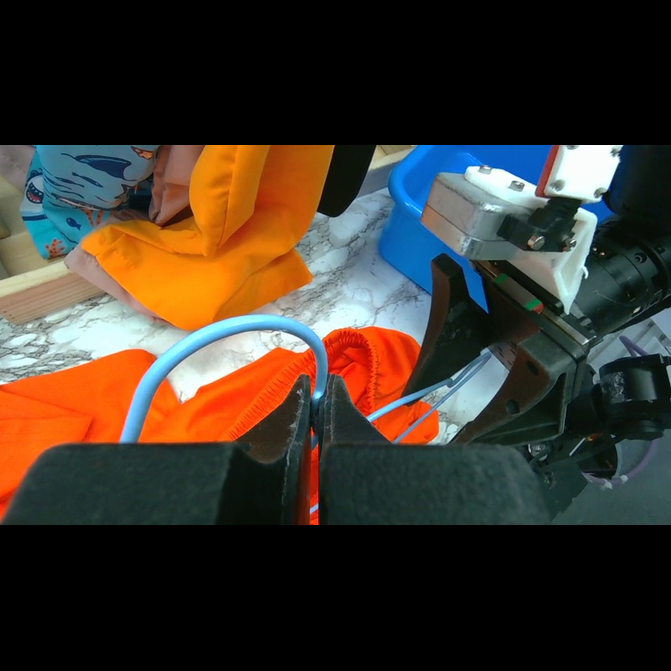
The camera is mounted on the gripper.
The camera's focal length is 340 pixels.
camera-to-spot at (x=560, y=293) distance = 15.7 cm
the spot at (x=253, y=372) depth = 36.1 cm
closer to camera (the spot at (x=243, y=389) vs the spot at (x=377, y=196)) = the spot at (x=243, y=389)
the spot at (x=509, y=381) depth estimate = 17.7 cm
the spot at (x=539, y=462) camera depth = 44.5 cm
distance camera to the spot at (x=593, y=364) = 54.1 cm
